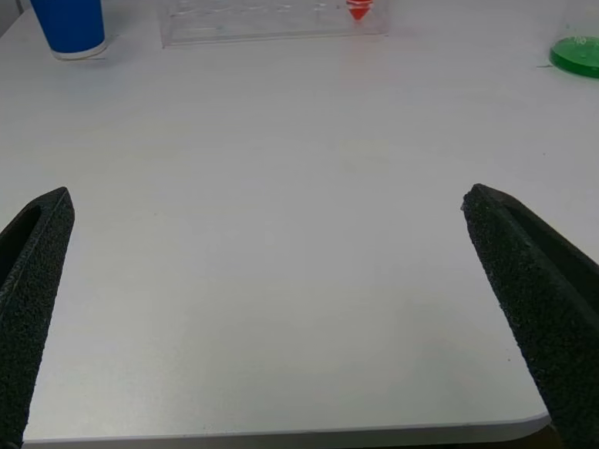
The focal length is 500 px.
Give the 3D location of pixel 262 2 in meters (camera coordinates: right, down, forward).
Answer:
(-0.043, -0.250, 0.553)

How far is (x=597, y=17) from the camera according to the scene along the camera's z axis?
0.450 m

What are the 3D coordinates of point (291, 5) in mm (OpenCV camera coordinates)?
(-10, -244, 552)

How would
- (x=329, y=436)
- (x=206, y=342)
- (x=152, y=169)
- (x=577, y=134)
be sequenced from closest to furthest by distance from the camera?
(x=329, y=436) < (x=206, y=342) < (x=152, y=169) < (x=577, y=134)

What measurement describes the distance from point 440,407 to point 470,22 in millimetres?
455

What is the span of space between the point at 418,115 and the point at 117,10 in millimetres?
418

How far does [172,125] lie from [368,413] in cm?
27.1

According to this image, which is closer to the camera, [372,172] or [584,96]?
[372,172]

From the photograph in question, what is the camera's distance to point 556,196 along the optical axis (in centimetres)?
33.3

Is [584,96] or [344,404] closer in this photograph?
[344,404]

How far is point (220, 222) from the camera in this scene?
1.013 ft

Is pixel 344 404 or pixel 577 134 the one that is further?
pixel 577 134

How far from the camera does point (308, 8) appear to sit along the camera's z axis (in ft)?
1.794

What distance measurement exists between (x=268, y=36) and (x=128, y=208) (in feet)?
0.963

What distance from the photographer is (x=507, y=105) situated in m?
0.420

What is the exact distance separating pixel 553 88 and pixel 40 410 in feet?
1.456

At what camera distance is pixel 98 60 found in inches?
19.09

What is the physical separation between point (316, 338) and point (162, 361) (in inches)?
2.99

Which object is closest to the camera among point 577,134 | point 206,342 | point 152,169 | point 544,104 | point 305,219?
point 206,342

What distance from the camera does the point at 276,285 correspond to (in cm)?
27.3

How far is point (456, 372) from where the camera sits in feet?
0.782

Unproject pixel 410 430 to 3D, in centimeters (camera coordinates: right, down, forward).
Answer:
(4.6, 8.7, 21.8)

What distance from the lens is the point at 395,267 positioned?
28.5 centimetres
